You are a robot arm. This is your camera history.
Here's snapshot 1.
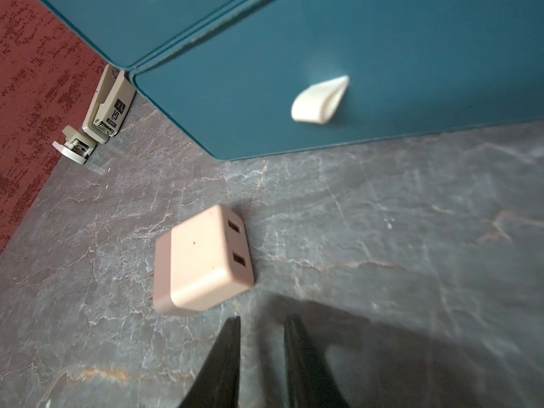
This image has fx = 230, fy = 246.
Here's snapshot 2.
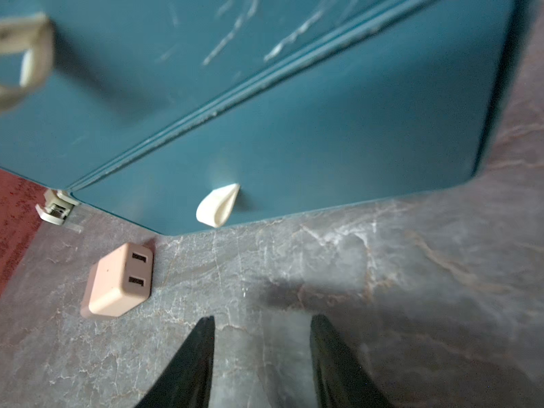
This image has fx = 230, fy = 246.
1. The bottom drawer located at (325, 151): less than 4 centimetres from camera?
no
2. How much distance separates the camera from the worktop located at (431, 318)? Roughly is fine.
~8 centimetres
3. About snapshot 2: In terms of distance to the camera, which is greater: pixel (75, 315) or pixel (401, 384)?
pixel (75, 315)
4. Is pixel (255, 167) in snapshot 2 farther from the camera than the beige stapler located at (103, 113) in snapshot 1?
no
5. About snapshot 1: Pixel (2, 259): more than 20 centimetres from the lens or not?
yes
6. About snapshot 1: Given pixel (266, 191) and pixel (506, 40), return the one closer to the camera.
pixel (506, 40)
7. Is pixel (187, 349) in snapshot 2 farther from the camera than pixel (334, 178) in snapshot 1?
no
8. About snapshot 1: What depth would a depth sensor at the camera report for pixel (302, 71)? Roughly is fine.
~9 centimetres
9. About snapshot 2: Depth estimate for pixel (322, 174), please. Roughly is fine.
~10 centimetres
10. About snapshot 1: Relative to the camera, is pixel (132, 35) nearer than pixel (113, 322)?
yes
